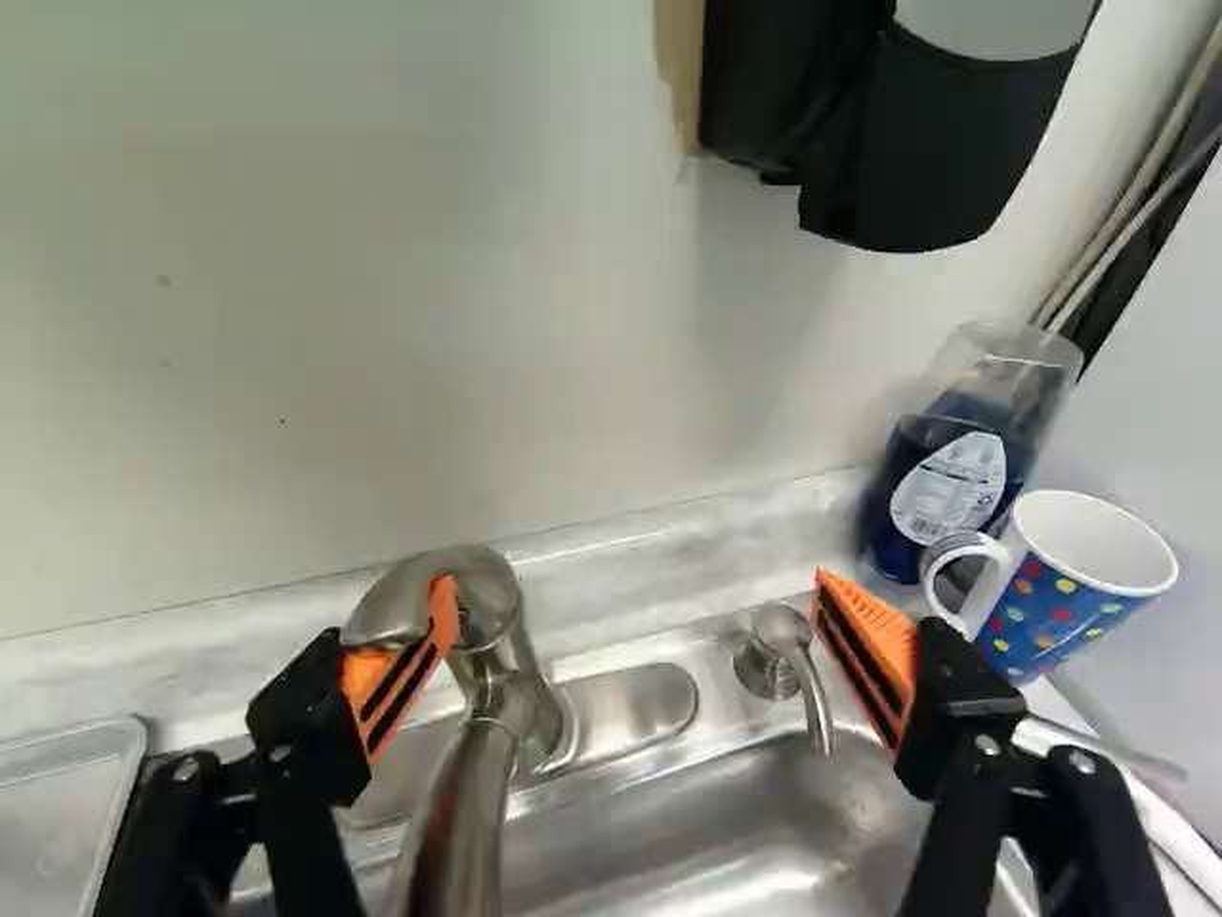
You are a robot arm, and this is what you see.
[request] A tool is carried from the blue dotted mug straight over to the faucet. Does it head right or left in the picture?
a) left
b) right
[reply] a
[request] Sliding the camera sideways to centre the soap bottle at (969, 434), which way should it move, left or right?
a) left
b) right
[reply] b
[request] Would the soap bottle at (969, 434) need a longer hook than the faucet to pull it in to the camera?
a) yes
b) no
[reply] a
[request] If the only one of the blue dotted mug and the faucet left unmoved is the one nearest the lens, is the faucet left unmoved?
a) no
b) yes
[reply] b
[request] Which edge should a side-to-side scan start from, right or left, if the blue dotted mug is meant to come after the faucet?
a) right
b) left
[reply] b
[request] In a selfie-style mirrored version of this photo, is the soap bottle at (969, 434) on the left side?
a) no
b) yes
[reply] b
